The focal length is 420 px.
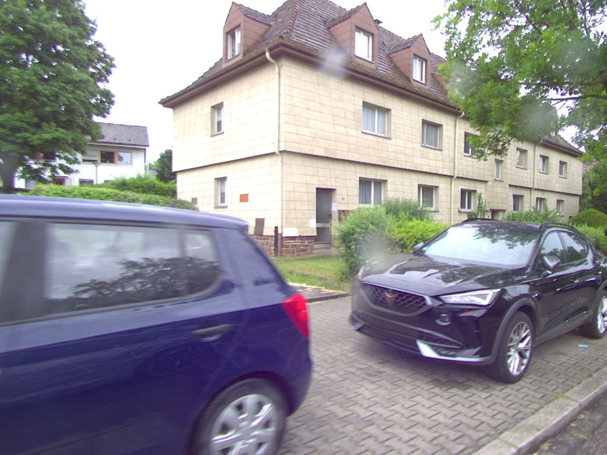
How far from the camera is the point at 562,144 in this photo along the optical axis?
2694 cm

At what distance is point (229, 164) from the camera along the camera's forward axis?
15.3 metres

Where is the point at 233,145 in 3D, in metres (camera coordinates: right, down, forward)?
(-2.45, -2.78, 14.81)

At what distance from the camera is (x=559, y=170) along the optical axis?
27744 millimetres

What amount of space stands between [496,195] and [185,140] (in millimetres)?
15796

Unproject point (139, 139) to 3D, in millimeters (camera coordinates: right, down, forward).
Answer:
(-15454, -7969, 40114)

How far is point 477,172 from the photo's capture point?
66.6ft

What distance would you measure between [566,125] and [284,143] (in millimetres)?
7722

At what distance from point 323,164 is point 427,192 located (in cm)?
696

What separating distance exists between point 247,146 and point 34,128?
57.6 feet

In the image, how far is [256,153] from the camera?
45.1ft

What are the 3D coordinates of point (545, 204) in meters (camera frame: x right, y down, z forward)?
(16.12, -1.50, 27.04)

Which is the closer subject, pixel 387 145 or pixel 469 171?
pixel 387 145

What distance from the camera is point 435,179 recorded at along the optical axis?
59.5ft

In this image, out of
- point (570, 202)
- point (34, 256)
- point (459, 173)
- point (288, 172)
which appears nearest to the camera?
point (34, 256)

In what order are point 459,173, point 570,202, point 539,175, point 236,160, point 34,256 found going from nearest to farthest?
point 34,256
point 236,160
point 459,173
point 539,175
point 570,202

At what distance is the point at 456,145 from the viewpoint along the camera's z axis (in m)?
18.9

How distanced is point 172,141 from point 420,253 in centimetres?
1582

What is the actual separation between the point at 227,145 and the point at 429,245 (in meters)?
11.1

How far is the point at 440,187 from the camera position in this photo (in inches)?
727

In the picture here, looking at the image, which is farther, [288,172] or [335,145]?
[335,145]

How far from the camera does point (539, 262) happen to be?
4322 mm

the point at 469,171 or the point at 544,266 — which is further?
the point at 469,171
